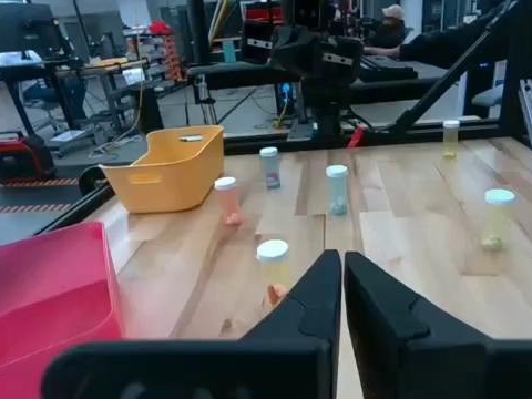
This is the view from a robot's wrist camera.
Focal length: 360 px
Q1. Is the yellow bin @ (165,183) still farther away than 6 inches along the line the tool tip is pointing? (yes/no)
A1. Yes.

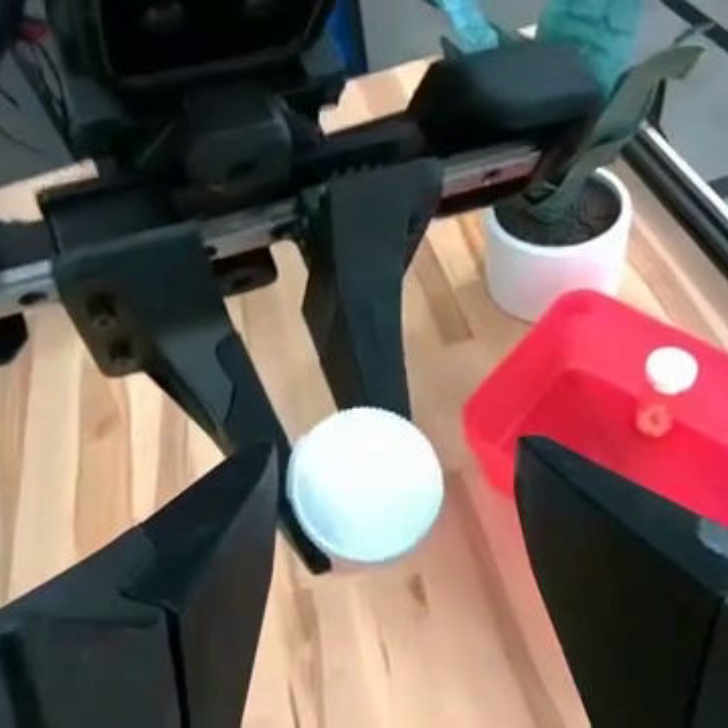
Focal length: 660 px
Q2. Is the bottle @ (668,365) still farther away than 20 inches along the line the tool tip is pointing? (yes/no)
A2. No.

